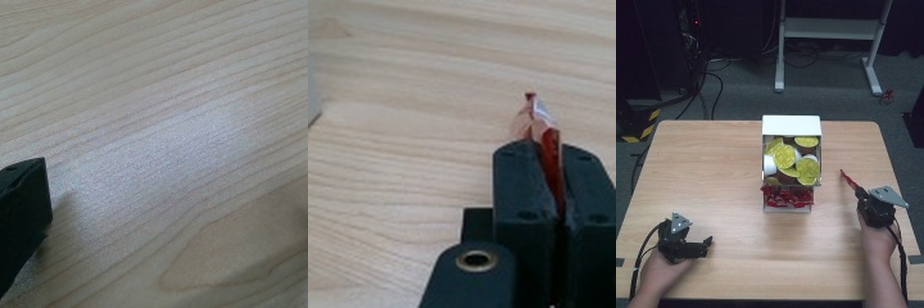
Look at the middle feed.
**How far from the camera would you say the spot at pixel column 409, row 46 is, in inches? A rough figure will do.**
11

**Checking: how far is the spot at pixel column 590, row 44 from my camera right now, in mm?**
291

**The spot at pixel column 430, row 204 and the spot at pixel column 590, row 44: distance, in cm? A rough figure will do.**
15

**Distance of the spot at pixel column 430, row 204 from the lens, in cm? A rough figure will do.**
20

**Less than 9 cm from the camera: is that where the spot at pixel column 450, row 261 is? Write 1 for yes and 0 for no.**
1

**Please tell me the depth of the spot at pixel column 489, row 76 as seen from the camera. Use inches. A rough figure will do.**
11

